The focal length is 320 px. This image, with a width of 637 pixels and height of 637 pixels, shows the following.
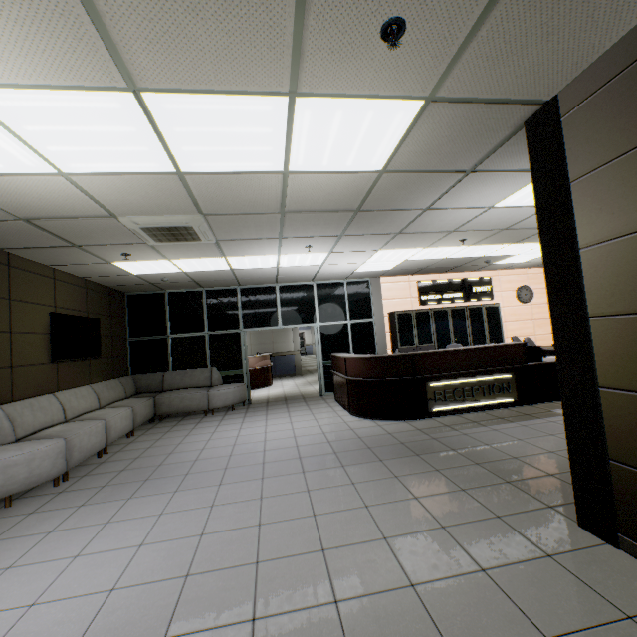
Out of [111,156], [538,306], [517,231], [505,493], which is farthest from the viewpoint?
[538,306]

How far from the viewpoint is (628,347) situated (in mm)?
2061

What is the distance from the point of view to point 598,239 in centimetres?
219

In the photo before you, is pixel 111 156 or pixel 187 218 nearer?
pixel 111 156

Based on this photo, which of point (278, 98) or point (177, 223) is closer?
point (278, 98)

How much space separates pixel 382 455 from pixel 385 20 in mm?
4301

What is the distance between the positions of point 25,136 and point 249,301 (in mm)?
6665

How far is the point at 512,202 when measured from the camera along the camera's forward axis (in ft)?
14.7

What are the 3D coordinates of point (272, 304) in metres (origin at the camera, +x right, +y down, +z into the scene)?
(-1.31, -0.41, 9.04)

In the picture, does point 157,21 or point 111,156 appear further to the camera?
point 111,156

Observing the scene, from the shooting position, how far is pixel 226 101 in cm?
217

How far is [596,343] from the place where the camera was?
7.41 feet

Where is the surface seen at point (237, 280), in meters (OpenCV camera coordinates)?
(-2.09, -0.99, 8.20)

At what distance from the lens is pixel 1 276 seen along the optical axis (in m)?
4.56

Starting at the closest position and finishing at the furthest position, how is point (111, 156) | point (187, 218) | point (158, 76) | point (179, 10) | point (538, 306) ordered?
point (179, 10) → point (158, 76) → point (111, 156) → point (187, 218) → point (538, 306)

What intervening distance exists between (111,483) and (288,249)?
4.33m

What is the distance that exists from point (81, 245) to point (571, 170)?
5873 millimetres

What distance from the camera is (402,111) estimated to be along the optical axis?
2.43 metres

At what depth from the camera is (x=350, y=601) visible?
1959 millimetres

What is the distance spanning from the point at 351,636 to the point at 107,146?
370 centimetres

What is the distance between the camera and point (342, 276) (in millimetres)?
8836

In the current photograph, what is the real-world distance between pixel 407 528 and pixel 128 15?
379 cm

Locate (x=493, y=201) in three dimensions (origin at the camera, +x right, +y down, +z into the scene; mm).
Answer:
(2402, -1608, 4379)
